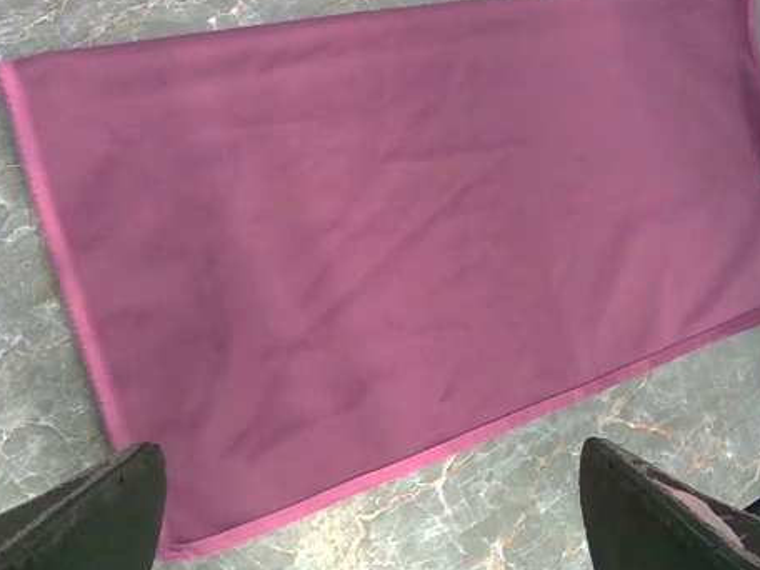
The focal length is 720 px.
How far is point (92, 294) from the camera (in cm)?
32.1
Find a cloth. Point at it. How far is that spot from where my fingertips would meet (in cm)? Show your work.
Where the fingertips would meet: at (368, 454), depth ~ 14.9 cm
Cloth: at (409, 215), depth ~ 39.0 cm
Forward = object depth - fingertip depth = 39.0 - 14.9 = 24.1 cm
Right of the fingertips ~ 1.9 cm
Down from the fingertips ~ -9.9 cm
Straight-line distance = sqrt(forward**2 + right**2 + down**2) = sqrt(24.1**2 + 1.9**2 + (-9.9)**2) = 26.1 cm
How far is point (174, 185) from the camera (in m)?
0.340
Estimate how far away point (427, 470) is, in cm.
38.1
